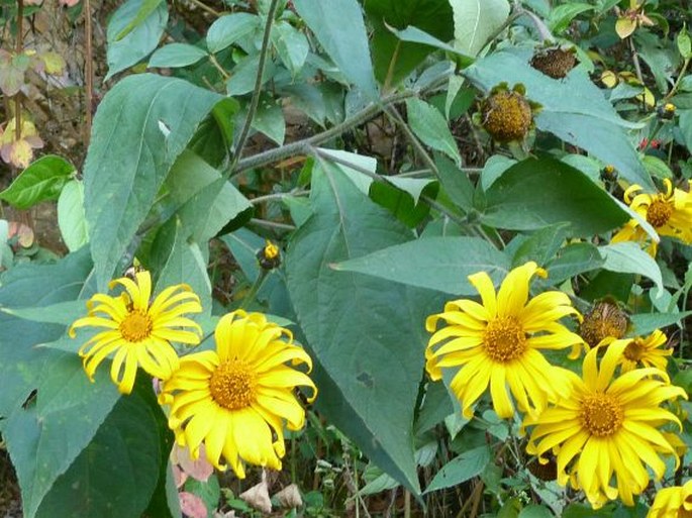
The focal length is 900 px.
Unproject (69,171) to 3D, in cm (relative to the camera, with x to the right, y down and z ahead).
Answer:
(-25, -8, 82)

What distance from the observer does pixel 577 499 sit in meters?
0.91

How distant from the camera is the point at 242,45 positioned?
3.77ft

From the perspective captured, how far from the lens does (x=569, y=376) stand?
542 mm

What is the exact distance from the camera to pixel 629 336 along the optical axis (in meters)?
0.58

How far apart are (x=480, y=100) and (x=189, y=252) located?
0.22 m

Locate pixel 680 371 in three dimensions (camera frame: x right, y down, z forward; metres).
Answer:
(0.26, 0.09, 0.70)

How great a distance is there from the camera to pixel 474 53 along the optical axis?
0.60 metres

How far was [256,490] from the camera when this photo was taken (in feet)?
5.19

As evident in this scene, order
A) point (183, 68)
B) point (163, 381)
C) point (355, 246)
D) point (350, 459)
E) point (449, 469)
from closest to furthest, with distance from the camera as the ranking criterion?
1. point (163, 381)
2. point (355, 246)
3. point (449, 469)
4. point (183, 68)
5. point (350, 459)

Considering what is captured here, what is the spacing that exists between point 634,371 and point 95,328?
1.09 ft

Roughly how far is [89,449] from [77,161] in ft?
5.05

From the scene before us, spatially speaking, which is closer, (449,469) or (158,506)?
(158,506)

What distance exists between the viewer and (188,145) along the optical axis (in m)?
0.74

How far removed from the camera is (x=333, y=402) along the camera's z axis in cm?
63

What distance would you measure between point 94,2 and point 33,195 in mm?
1396

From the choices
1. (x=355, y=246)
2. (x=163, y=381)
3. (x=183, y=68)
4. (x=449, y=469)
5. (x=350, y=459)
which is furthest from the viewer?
(x=350, y=459)

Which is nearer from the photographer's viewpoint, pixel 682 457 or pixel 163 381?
pixel 163 381

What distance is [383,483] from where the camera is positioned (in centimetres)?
128

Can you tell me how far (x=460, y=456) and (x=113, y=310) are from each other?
2.20 feet

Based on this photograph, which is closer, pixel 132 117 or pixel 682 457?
pixel 132 117

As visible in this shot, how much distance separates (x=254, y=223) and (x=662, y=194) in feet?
1.27

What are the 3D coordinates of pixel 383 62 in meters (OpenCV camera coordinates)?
(0.03, -0.14, 0.62)
